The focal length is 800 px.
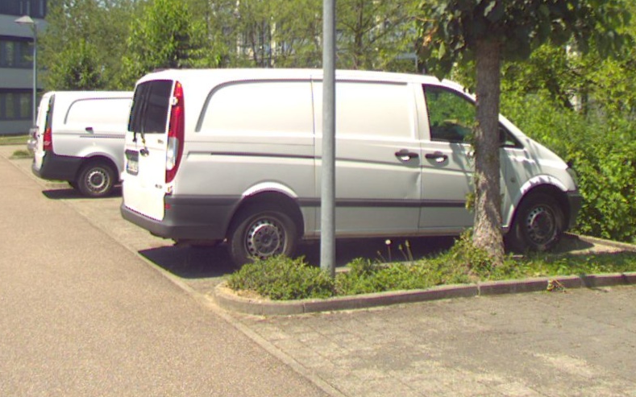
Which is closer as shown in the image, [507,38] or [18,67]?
[507,38]

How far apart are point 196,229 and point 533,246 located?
12.4 feet

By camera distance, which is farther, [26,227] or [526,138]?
[26,227]

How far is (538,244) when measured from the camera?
8866 mm

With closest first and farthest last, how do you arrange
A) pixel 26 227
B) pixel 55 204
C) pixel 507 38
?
pixel 507 38 → pixel 26 227 → pixel 55 204

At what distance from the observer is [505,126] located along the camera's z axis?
7.16 meters

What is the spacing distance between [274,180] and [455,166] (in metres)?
1.96

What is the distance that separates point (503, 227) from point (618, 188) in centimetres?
311

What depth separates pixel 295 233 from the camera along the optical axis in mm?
7489

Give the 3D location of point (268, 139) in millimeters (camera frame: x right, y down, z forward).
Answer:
(-455, -524, 7313)

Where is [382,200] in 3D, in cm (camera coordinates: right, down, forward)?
(60, 1, 791)

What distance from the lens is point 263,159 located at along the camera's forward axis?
24.0 ft

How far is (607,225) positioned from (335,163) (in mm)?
3873

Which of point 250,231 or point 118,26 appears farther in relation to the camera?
point 118,26

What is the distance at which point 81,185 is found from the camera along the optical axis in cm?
1381

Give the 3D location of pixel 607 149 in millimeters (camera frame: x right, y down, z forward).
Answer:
(3282, -581, 9748)

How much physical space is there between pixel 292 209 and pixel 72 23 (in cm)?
3549

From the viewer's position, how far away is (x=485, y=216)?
335 inches

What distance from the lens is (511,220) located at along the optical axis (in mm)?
7260

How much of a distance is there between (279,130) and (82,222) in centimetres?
470

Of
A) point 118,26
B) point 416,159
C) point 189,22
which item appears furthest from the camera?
point 118,26

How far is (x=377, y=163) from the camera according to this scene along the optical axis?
25.7 feet

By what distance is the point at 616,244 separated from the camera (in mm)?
9470
